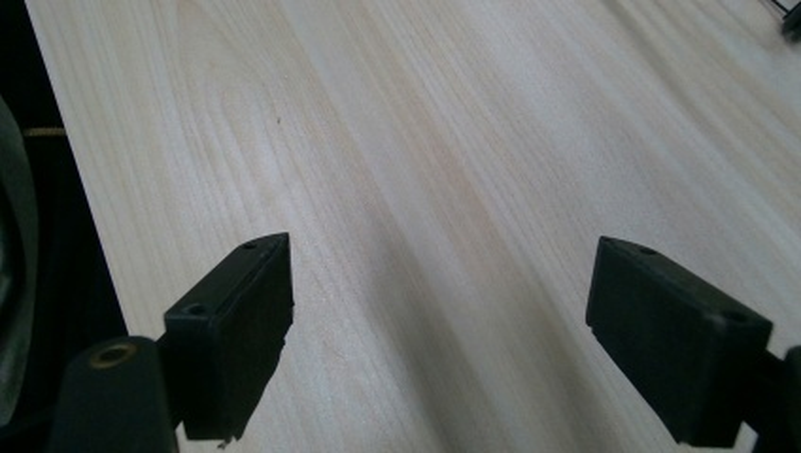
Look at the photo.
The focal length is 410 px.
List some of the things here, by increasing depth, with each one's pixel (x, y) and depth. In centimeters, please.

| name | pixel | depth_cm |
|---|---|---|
| black metal object | [220, 350] | 7.9 |
| black metal object | [698, 355] | 8.0 |

